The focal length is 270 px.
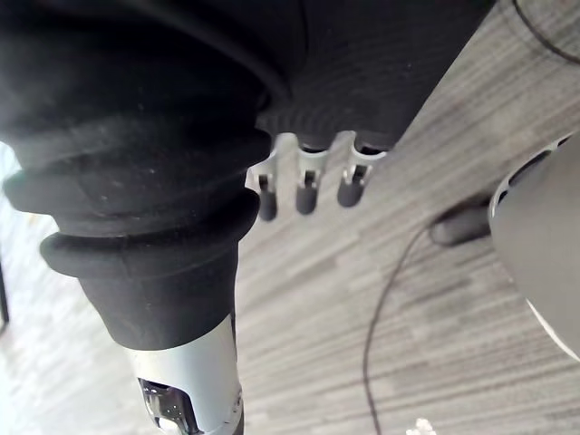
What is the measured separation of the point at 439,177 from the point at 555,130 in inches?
6.59

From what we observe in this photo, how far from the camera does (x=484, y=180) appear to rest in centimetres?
46.5

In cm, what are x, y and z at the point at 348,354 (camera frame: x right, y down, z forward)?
(14.5, 28.1, 60.4)

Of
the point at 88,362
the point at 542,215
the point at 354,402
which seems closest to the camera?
the point at 542,215

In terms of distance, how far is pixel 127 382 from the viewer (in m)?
1.152

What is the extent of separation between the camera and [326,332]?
0.633 meters

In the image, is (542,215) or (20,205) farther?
(542,215)

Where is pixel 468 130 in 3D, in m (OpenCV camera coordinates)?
(0.325, -0.170, 0.478)

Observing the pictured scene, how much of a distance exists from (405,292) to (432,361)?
5.20 inches

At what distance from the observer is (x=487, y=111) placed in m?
0.461

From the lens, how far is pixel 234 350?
0.089m

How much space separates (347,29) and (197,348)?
80mm

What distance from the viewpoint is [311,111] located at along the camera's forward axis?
0.281 feet

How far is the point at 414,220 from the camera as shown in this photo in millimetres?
531

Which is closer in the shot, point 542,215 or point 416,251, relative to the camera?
point 542,215

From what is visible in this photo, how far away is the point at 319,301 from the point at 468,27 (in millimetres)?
614

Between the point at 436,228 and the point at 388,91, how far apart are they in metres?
0.497

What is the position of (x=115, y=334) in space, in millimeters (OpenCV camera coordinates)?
(-40, 26, 66)

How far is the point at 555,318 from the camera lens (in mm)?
128

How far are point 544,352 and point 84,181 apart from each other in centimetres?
60.7

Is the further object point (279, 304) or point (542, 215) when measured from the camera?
point (279, 304)

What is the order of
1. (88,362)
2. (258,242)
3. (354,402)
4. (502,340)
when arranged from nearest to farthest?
(502,340)
(354,402)
(258,242)
(88,362)

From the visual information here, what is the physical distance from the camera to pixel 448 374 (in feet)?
1.631
